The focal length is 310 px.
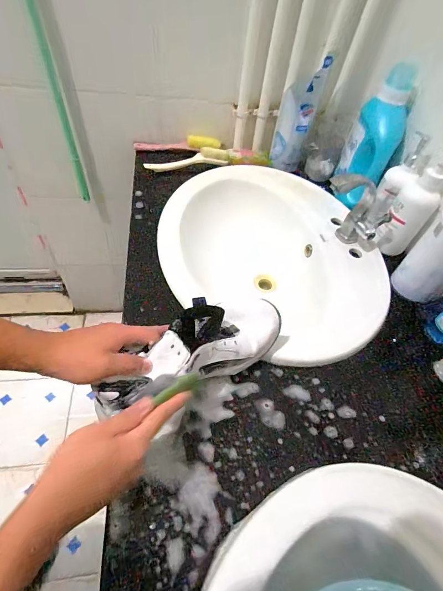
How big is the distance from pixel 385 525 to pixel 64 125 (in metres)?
1.204

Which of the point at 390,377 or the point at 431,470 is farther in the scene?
the point at 390,377

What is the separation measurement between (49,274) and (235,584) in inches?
53.76

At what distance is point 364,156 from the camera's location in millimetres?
663

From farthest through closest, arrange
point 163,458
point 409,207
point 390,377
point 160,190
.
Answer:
point 160,190 → point 409,207 → point 390,377 → point 163,458

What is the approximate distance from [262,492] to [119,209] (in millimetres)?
1084

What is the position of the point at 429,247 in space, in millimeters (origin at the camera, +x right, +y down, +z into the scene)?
(346, -80, 521)

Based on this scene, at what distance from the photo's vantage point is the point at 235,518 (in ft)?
1.181

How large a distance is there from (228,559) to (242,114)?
2.798ft

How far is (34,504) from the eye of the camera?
0.828 ft

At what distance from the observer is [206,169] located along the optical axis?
2.583 feet

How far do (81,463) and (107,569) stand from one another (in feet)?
0.485

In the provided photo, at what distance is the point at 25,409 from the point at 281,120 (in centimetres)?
126.0

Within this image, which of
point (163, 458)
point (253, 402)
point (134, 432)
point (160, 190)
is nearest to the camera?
point (134, 432)

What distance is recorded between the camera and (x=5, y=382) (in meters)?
1.174

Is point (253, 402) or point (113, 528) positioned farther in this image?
point (253, 402)

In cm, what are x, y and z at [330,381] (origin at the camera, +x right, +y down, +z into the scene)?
(16.6, 13.0, 47.6)

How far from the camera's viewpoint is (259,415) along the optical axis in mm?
436

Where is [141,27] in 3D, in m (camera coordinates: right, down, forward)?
(-0.187, -0.624, 0.733)

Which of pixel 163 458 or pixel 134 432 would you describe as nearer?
pixel 134 432

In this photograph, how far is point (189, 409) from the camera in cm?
42.8

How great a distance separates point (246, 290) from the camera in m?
0.697

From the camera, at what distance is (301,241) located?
2.288 ft
